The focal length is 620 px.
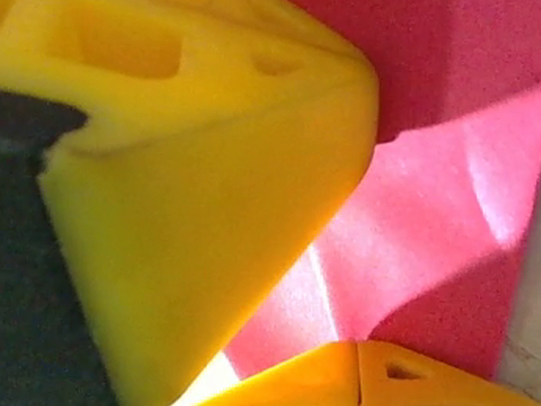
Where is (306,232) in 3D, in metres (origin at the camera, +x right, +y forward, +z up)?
(0.004, 0.068, -0.003)

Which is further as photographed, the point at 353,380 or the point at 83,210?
the point at 353,380

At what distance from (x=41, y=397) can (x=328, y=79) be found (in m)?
0.04

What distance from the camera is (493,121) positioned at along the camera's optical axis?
0.06m

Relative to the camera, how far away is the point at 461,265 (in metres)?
0.07

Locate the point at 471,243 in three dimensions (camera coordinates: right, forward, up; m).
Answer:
(0.024, 0.072, -0.005)

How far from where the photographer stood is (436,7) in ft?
0.20

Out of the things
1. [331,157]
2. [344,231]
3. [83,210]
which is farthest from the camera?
[344,231]

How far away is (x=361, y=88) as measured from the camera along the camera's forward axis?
64mm

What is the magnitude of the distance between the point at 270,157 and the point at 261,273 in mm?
14

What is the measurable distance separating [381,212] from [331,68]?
0.02m

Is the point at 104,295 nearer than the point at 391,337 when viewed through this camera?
Yes

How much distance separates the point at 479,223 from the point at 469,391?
21mm

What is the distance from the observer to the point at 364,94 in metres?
0.07

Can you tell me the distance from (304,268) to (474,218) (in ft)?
0.10

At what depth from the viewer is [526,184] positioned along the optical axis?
0.214ft

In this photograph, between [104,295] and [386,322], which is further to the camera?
[386,322]

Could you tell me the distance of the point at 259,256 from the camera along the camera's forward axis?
0.202 feet

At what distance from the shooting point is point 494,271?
0.236ft

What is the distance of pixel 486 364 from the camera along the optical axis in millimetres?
79

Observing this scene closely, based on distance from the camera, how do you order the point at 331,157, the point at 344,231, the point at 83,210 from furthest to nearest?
the point at 344,231, the point at 331,157, the point at 83,210

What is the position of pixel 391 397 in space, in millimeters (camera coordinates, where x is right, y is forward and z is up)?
(14, 74, -23)

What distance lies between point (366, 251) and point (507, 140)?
0.088ft
